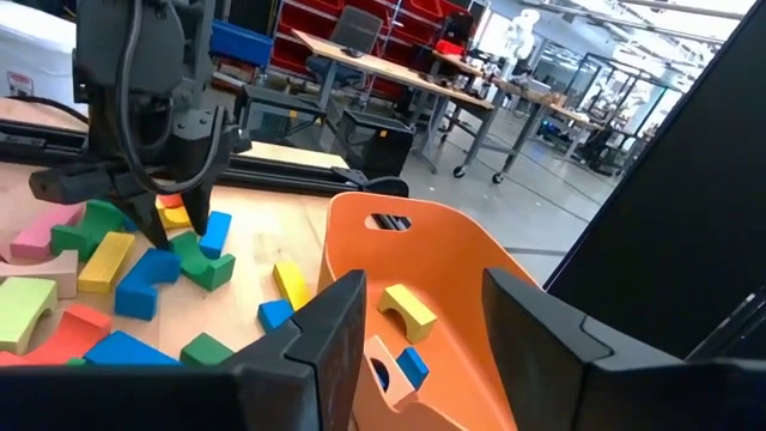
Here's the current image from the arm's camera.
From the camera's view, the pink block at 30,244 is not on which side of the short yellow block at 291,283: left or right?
Right.
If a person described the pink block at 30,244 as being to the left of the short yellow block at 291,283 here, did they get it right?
Yes.
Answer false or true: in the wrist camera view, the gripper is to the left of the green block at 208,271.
False.
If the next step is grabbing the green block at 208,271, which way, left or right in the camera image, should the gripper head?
Left.
